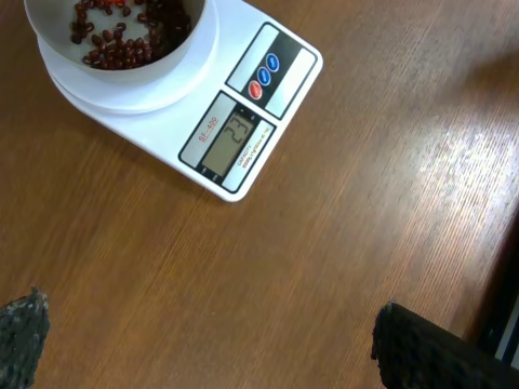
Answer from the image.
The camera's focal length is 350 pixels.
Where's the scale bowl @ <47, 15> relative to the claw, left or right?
left
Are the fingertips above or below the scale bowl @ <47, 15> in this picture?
below
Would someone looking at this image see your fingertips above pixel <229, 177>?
no
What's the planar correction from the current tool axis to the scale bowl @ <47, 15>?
left by 118mm and up by 78mm
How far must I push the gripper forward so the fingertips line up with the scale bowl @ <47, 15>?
~201mm
